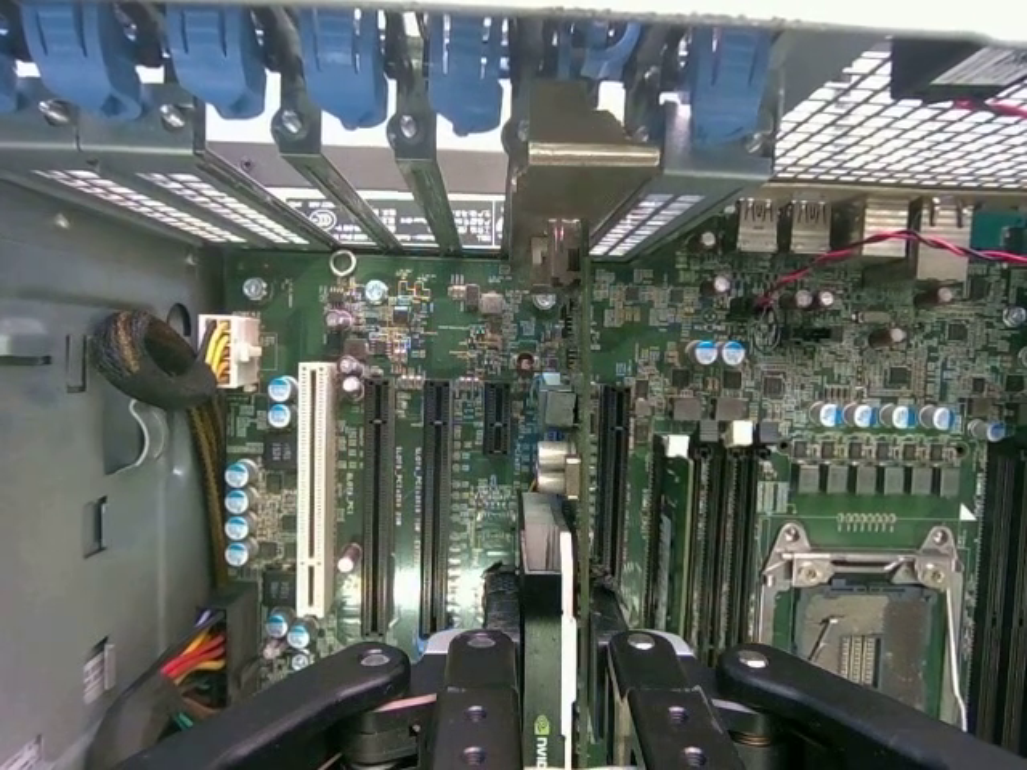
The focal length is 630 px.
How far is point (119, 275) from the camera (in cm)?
16.8
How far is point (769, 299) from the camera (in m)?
0.201
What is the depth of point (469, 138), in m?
0.111
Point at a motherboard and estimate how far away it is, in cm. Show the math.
Pixel: (787, 453)
Endpoints: (228, 435), (987, 479)
Apparent size = √((987 - 228)² + (479 - 435)²) = 760 px
True size ≈ 27.5 cm
Distance = focal length × true size / apparent size = 630 × 27.5 / 760 = 22.8 cm
